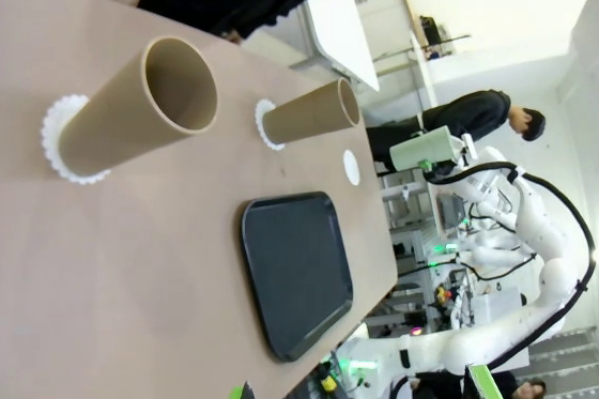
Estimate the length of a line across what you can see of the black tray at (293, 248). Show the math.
Physical size ~ 26.1 cm
Opposite edges: (281, 197), (315, 342)
Size in pixels = sqrt((315 - 281)**2 + (342 - 197)**2) = 149 px
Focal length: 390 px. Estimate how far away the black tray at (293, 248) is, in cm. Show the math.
Distance from the camera = focal length * physical size / size in pixels = 390 * 26.1 / 149 = 68.3 cm
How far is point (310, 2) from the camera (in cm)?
103.0
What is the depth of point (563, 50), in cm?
326.9
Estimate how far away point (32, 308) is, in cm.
26.0
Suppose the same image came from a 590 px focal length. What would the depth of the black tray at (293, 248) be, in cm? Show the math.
Distance from the camera = focal length * physical size / size in pixels = 590 * 26.1 / 149 = 103.3 cm
